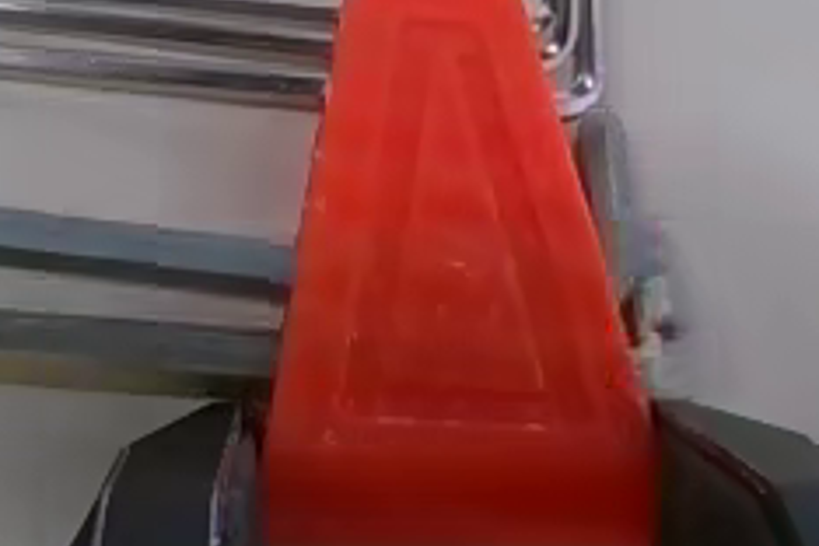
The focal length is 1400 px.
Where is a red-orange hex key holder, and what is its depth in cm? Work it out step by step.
Position in the image: (453, 267)
Endpoints: (295, 266), (607, 266)
Apparent size = 607 - 295 = 312 px
True size ~ 2.2 cm
Distance = focal length * true size / apparent size = 1400 * 2.2 / 312 = 9.9 cm
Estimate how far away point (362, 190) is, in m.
0.102
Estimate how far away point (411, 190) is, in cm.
10.2
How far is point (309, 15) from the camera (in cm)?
13.2
